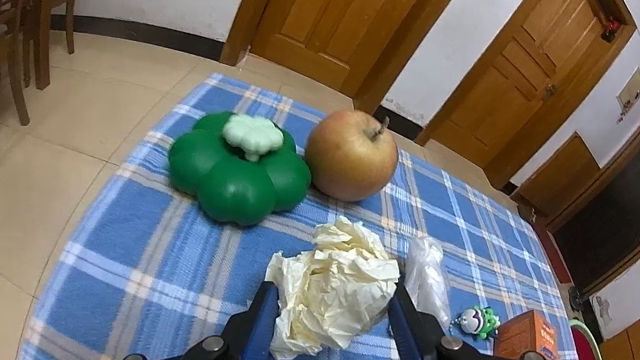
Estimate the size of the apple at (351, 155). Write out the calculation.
Physical size ≈ 6.6 cm
Edges: (337, 111), (365, 198)
Size in pixels = √((365 - 337)² + (198 - 111)²) = 91 px
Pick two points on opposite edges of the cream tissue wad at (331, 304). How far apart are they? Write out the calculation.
Physical size ≈ 4.3 cm
Edges: (299, 253), (353, 337)
Size in pixels = √((353 - 299)² + (337 - 253)²) = 100 px
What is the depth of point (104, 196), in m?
0.127
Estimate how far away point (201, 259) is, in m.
0.140
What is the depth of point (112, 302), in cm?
10.0
